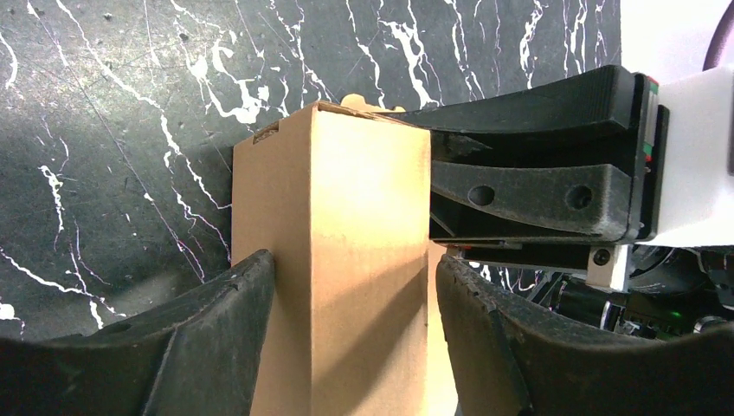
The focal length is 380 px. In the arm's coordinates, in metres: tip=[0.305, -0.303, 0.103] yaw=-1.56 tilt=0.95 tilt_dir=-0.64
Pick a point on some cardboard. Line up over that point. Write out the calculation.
Cardboard: at (332, 179)
Where the gripper would land: (354, 256)
Gap right in the image ≈ -0.018 m
Gap up in the image ≈ 0.032 m
Image right, in the arm's axes = (cos(yaw), sin(yaw)) = (cos(-1.56), sin(-1.56)) = (0.011, -1.000)
Image up, in the arm's axes = (-sin(yaw), cos(yaw)) = (1.000, 0.011)
Move = gap right × image right + gap up × image up = -0.018 × (0.011, -1.000) + 0.032 × (1.000, 0.011) = (0.032, 0.018) m
New position = tip + move = (0.305, -0.303) + (0.032, 0.018) = (0.337, -0.285) m
Length of the move = √(0.032² + 0.018²) = 0.037 m
Lined up before the move (within 0.02 m)? 0.037 ≥ 0.02, so no
